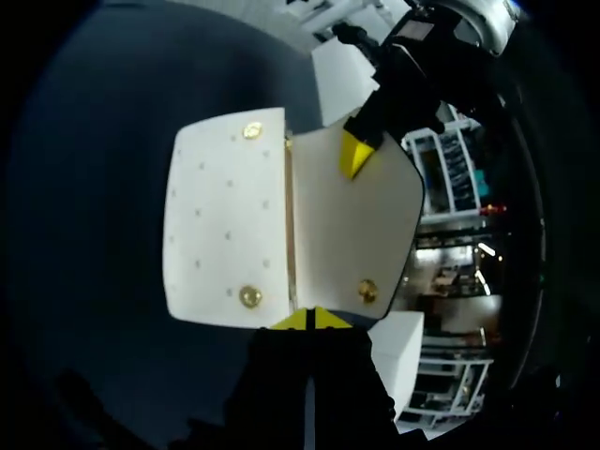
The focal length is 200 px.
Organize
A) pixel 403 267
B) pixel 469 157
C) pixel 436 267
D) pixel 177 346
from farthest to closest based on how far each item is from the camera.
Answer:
pixel 436 267 > pixel 469 157 > pixel 177 346 > pixel 403 267

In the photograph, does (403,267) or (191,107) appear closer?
(403,267)

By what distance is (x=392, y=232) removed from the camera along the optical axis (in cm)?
14.2

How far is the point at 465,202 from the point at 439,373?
8.467ft

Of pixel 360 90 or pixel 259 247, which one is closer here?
pixel 259 247

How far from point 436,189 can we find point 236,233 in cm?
301.5

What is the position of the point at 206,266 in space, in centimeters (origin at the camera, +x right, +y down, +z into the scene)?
(-9.1, 2.9, 15.7)

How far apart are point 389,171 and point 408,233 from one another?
5.1 centimetres

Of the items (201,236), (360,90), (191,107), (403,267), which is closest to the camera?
(403,267)

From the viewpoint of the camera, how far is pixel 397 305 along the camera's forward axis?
3.327 meters

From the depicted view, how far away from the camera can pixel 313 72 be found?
48.0cm

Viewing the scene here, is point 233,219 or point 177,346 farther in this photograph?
point 177,346

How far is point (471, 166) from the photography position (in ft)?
5.794

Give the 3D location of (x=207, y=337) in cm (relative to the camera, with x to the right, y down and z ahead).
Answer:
(-13.6, 13.8, 21.3)

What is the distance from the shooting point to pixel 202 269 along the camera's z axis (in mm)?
157

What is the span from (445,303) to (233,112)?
15.589 ft

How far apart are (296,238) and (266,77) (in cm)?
38.0

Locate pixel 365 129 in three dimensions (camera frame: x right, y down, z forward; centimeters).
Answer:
(4.3, -8.1, 13.6)

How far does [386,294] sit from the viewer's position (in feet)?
0.469

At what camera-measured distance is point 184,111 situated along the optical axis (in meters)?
0.207

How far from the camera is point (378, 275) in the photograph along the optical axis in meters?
0.149

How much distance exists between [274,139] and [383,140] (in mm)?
97

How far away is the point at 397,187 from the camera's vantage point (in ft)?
0.453
